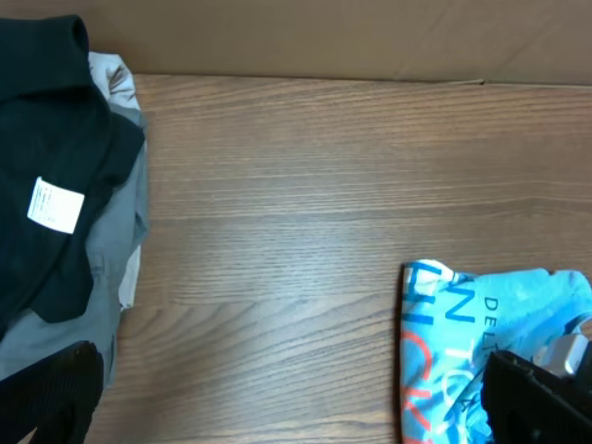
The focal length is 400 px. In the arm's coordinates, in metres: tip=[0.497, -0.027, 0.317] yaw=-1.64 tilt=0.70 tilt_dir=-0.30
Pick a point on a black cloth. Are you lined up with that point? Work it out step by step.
Black cloth: pixel (10, 122)
Where the gripper would land, going straight down: (230, 325)
Error right in the image ≈ -0.152 m
Error up in the image ≈ 0.129 m
Image right, in the arm's axes = (cos(yaw), sin(yaw)) = (cos(-1.64), sin(-1.64)) = (-0.069, -0.998)
Image up, in the arm's axes = (-sin(yaw), cos(yaw)) = (0.998, -0.069)
Move = error right × image right + error up × image up = -0.152 × (-0.069, -0.998) + 0.129 × (0.998, -0.069) = (0.139, 0.143) m
Target = tip + move = (0.497, -0.027) + (0.139, 0.143) = (0.636, 0.116) m
Length of the move = √(0.139² + 0.143²) = 0.199 m
Lined up (within 0.02 m)? 0.199 ≥ 0.02, so no
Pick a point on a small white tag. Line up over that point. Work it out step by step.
Small white tag: pixel (56, 202)
Where the gripper would land, going straight down: (230, 325)
Error right in the image ≈ -0.118 m
Error up in the image ≈ 0.077 m
Image right, in the arm's axes = (cos(yaw), sin(yaw)) = (cos(-1.64), sin(-1.64)) = (-0.069, -0.998)
Image up, in the arm's axes = (-sin(yaw), cos(yaw)) = (0.998, -0.069)
Move = error right × image right + error up × image up = -0.118 × (-0.069, -0.998) + 0.077 × (0.998, -0.069) = (0.085, 0.112) m
Target = tip + move = (0.497, -0.027) + (0.085, 0.112) = (0.582, 0.085) m
Length of the move = √(0.085² + 0.112²) = 0.141 m
Lined up before the move (within 0.02 m)? 0.141 ≥ 0.02, so no
